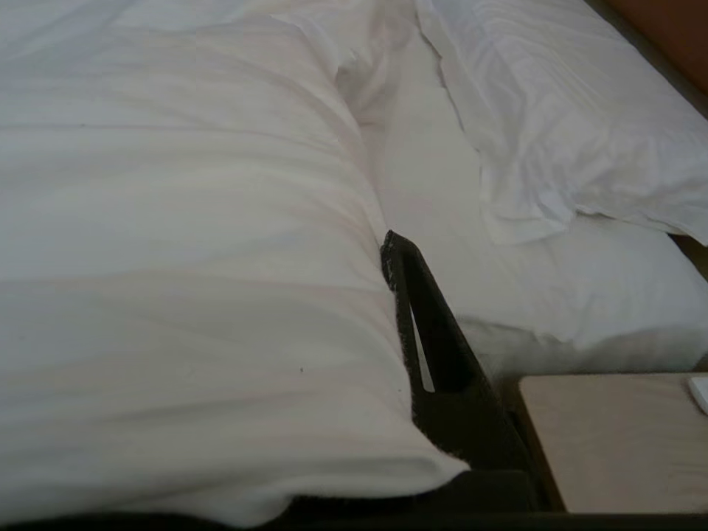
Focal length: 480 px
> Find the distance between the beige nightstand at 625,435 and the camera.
approximately 536 mm
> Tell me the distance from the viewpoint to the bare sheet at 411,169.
approximately 604 mm
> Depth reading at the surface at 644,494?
approximately 494 mm
